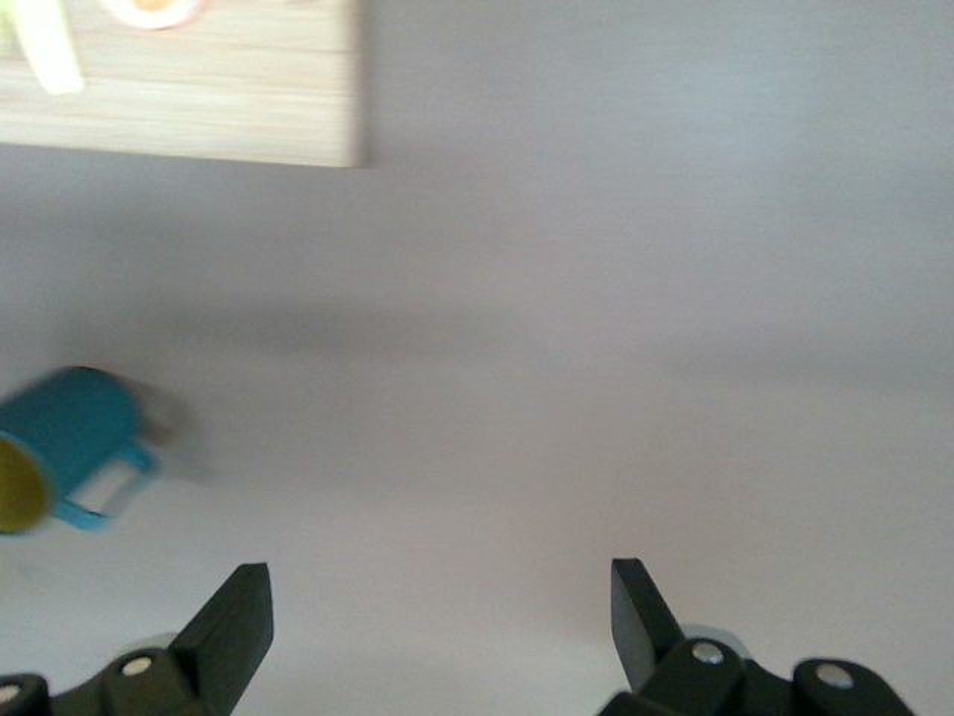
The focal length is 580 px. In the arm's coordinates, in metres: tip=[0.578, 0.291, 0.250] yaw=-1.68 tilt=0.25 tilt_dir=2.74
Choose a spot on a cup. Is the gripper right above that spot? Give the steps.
Cup: at (70, 421)
Going straight down, the gripper lands at: (486, 321)
Offset right in the image: about -0.265 m
Offset up in the image: about -0.049 m
Image right, in the arm's axes = (cos(yaw), sin(yaw)) = (cos(-1.68), sin(-1.68)) = (-0.109, -0.994)
Image up, in the arm's axes = (-sin(yaw), cos(yaw)) = (0.994, -0.109)
Move = offset right * image right + offset up * image up = -0.265 * (-0.109, -0.994) + (-0.049) * (0.994, -0.109) = (-0.020, 0.269) m
Target = tip + move = (0.578, 0.291) + (-0.020, 0.269) = (0.558, 0.560) m
Distance to move = sqrt((-0.020)^2 + 0.269^2) = 0.270 m
Lined up (within 0.02 m)? 0.270 >= 0.02, so no
